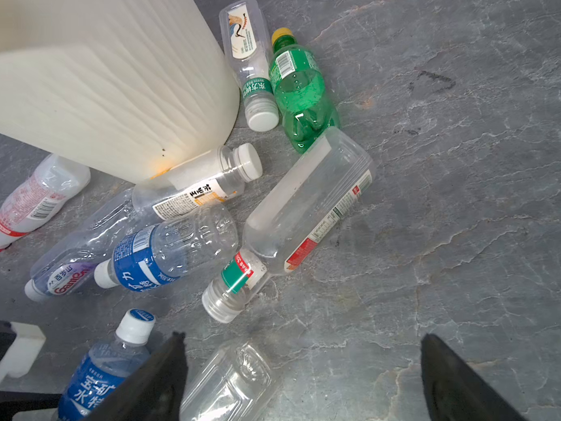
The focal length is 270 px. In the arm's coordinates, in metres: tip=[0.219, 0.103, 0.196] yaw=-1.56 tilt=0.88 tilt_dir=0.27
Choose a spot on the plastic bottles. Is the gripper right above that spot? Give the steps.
Plastic bottles: pixel (179, 251)
Spot straight below the gripper: (358, 324)
Offset right in the picture ≈ -0.167 m
Offset up in the picture ≈ 0.066 m
Picture right, in the arm's axes = (cos(yaw), sin(yaw)) = (cos(-1.56), sin(-1.56)) = (0.011, -1.000)
Picture up, in the arm's axes = (-sin(yaw), cos(yaw)) = (1.000, 0.011)
Move = offset right · picture right + offset up · picture up = -0.167 · (0.011, -1.000) + 0.066 · (1.000, 0.011) = (0.064, 0.168) m
Target = tip + move = (0.219, 0.103) + (0.064, 0.168) = (0.283, 0.271) m
Distance to move = √(0.064² + 0.168²) = 0.180 m
Lined up (within 0.02 m)? 0.180 ≥ 0.02, so no
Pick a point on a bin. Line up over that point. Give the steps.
Bin: pixel (99, 86)
Spot straight below the gripper: (358, 324)
Offset right in the picture ≈ -0.178 m
Offset up in the picture ≈ 0.174 m
Picture right, in the arm's axes = (cos(yaw), sin(yaw)) = (cos(-1.56), sin(-1.56)) = (0.011, -1.000)
Picture up, in the arm's axes = (-sin(yaw), cos(yaw)) = (1.000, 0.011)
Move = offset right · picture right + offset up · picture up = -0.178 · (0.011, -1.000) + 0.174 · (1.000, 0.011) = (0.172, 0.180) m
Target = tip + move = (0.219, 0.103) + (0.172, 0.180) = (0.391, 0.283) m
Distance to move = √(0.172² + 0.180²) = 0.249 m
Lined up already (within 0.02 m)? 0.249 ≥ 0.02, so no
